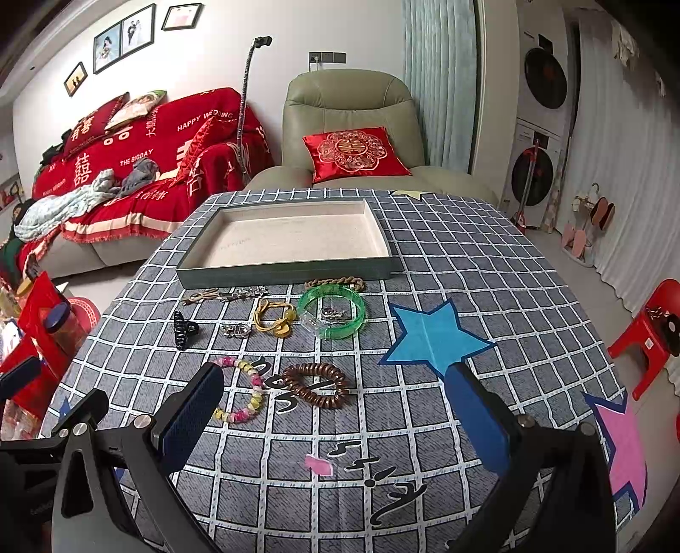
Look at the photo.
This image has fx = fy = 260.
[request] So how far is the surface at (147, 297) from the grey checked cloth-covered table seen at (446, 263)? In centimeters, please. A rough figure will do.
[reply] 46
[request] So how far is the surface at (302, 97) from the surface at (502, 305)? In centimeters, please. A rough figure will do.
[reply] 143
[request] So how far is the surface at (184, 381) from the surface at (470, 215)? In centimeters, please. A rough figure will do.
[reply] 62
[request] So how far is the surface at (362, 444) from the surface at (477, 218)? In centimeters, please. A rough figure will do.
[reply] 53
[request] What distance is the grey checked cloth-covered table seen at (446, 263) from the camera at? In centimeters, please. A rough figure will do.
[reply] 37
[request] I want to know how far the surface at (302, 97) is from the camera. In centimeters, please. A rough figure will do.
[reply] 114
